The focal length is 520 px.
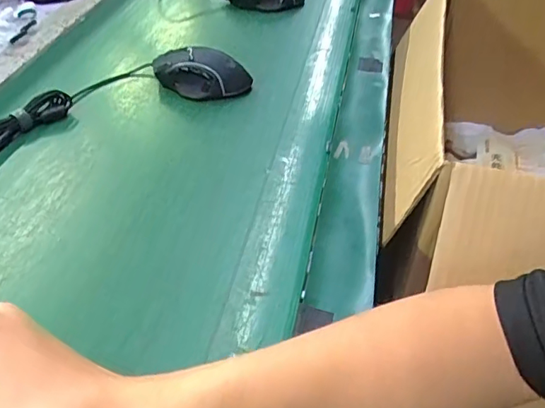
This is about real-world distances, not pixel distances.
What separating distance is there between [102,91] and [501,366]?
19.53 inches

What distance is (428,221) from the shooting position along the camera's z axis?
16.96 inches

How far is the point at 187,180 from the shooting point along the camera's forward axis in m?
0.467

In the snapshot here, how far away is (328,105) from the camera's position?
56.7 centimetres

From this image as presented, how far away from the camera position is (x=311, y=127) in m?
0.522

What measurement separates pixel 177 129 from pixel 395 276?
0.846 ft

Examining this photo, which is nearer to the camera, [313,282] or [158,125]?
[313,282]

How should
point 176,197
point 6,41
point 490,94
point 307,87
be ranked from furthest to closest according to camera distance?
1. point 490,94
2. point 6,41
3. point 307,87
4. point 176,197

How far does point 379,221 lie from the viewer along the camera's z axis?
17.22 inches

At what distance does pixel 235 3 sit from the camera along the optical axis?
2.512 feet

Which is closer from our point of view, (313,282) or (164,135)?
(313,282)

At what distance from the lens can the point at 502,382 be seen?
0.953 ft

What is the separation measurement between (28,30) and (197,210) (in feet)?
1.457

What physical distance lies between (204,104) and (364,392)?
0.388 meters

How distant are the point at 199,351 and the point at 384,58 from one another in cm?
45.2

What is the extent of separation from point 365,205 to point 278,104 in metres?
0.179

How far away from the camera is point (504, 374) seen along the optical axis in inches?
11.39

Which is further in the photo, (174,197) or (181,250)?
(174,197)

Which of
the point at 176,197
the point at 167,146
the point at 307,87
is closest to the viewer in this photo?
the point at 176,197

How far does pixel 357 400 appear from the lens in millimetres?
257

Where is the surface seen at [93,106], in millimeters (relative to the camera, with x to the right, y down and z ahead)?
(-201, -110, 574)

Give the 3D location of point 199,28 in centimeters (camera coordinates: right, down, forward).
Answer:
(-10.5, -25.2, 73.9)

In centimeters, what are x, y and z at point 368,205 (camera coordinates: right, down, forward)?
(8.3, 0.2, 44.9)
